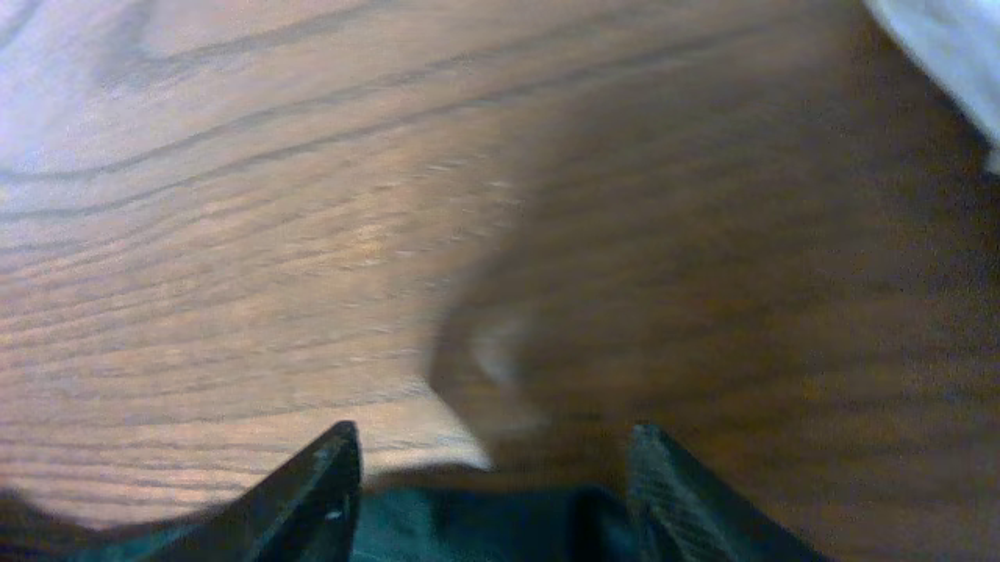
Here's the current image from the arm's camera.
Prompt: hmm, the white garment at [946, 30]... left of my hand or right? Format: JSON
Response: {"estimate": "right"}

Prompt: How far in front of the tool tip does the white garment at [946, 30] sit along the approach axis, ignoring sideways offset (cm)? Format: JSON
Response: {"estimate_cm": 0.8}

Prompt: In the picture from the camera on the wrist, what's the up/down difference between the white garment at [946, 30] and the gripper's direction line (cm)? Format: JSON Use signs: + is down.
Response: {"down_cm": -7.3}

